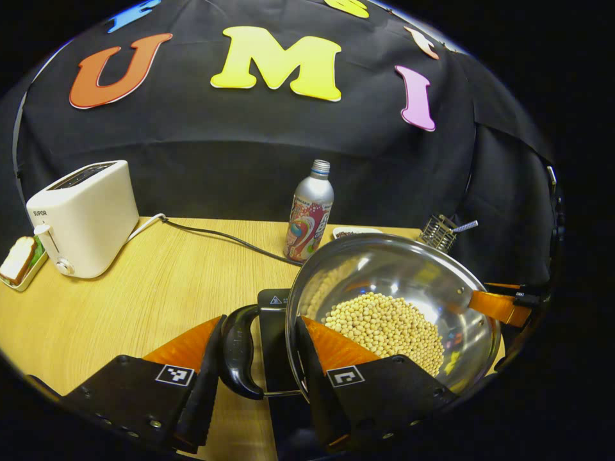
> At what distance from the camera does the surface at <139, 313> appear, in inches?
Somewhere near 7 inches.
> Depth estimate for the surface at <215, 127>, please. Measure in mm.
Roughly 391 millimetres.
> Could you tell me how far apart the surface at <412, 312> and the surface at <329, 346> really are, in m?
Straight line: 0.16 metres.
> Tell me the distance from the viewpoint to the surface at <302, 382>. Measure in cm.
8 centimetres.
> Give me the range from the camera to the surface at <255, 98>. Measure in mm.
Somewhere near 390 millimetres.
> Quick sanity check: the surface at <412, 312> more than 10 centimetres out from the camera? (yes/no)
Yes
